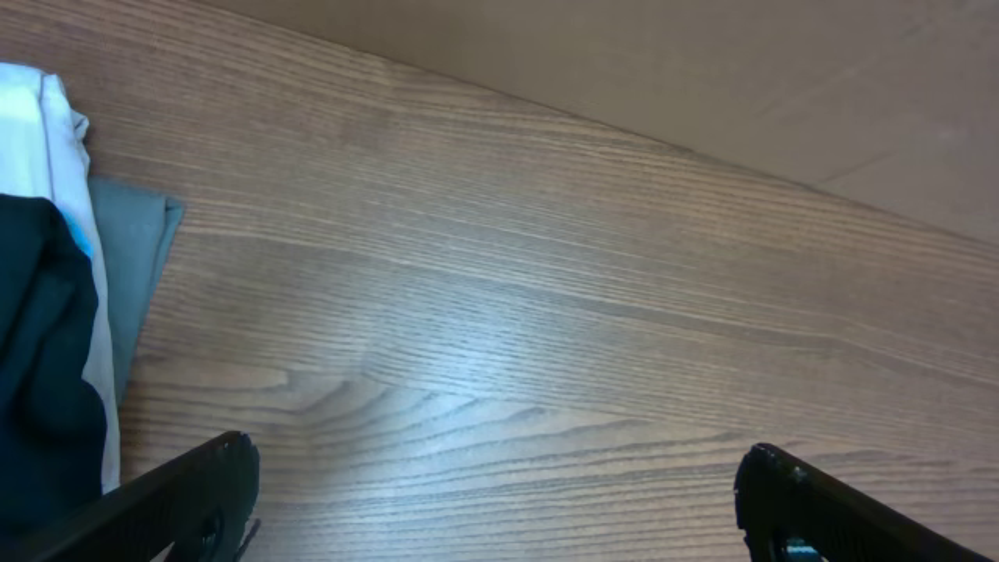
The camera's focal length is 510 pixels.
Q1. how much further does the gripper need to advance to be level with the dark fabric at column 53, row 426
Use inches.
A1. The dark fabric at column 53, row 426 is 4.0 in ahead.

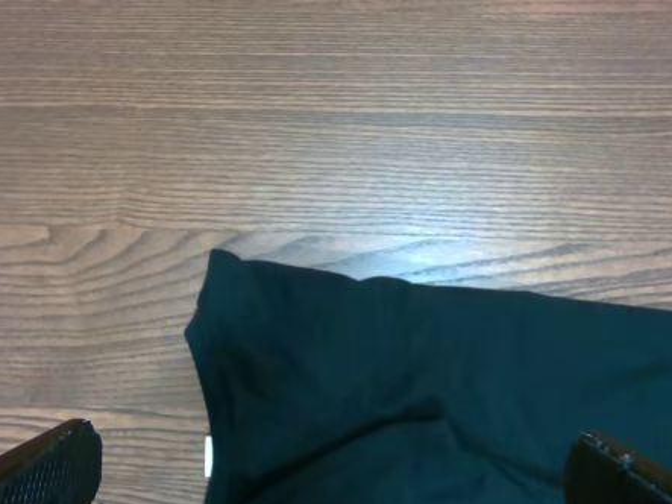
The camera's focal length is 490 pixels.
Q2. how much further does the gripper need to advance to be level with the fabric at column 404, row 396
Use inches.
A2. The fabric at column 404, row 396 is 7.2 in ahead.

